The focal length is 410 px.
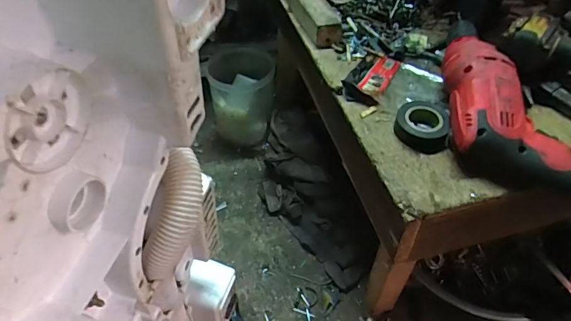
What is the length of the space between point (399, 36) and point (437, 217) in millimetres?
299

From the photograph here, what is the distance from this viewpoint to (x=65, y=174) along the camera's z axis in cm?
25.4

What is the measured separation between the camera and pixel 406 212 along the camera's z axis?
40.8cm

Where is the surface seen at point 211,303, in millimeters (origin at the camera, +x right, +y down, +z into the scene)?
(-94, 181, 516)

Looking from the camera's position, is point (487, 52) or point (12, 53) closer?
point (12, 53)

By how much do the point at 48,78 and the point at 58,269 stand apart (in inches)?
5.71

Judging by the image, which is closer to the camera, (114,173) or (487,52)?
(114,173)

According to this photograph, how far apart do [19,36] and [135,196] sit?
144 mm

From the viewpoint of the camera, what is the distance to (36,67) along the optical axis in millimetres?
181

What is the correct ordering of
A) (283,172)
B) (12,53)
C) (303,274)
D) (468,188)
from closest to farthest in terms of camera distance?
(12,53) → (468,188) → (303,274) → (283,172)

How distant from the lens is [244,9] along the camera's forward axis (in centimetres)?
102.0

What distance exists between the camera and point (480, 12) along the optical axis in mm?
567

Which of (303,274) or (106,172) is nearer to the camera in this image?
(106,172)

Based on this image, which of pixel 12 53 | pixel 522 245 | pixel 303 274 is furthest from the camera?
pixel 303 274

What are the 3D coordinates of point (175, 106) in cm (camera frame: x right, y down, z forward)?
(-7.5, -3.6, 27.6)

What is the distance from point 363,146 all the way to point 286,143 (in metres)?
0.349

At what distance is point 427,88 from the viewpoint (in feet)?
1.717

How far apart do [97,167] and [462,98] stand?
0.369 m

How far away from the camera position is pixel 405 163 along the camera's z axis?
443mm

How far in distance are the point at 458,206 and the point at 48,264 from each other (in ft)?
1.182

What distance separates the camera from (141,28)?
189mm

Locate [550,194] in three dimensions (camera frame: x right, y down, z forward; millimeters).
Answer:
(299, 38, 460)

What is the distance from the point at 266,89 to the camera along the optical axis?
80.9 centimetres
